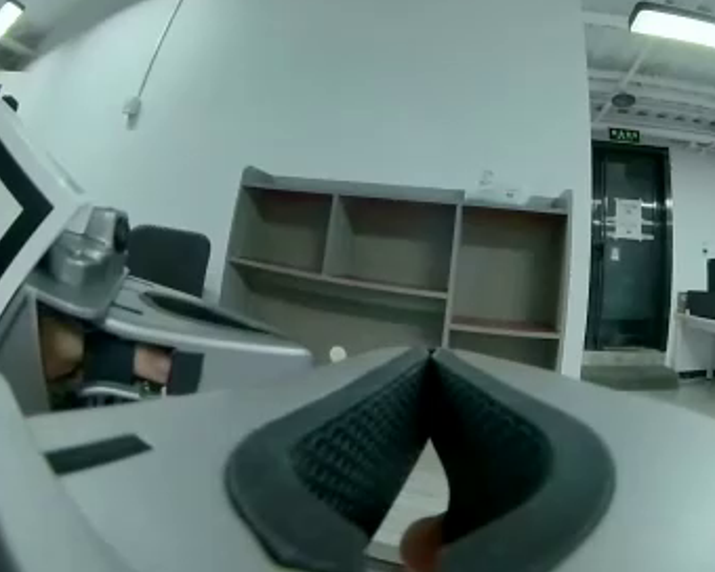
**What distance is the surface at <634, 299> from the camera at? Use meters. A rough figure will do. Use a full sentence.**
The surface at <634, 299> is at a depth of 2.6 metres.

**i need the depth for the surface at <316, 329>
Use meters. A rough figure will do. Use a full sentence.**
The range from the camera to the surface at <316, 329> is 1.0 metres.

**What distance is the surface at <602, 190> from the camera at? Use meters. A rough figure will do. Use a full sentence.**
The distance between the lens and the surface at <602, 190> is 2.6 metres.

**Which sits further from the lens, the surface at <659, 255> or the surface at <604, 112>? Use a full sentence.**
Between the surface at <604, 112> and the surface at <659, 255>, the greater distance from the camera belongs to the surface at <659, 255>.

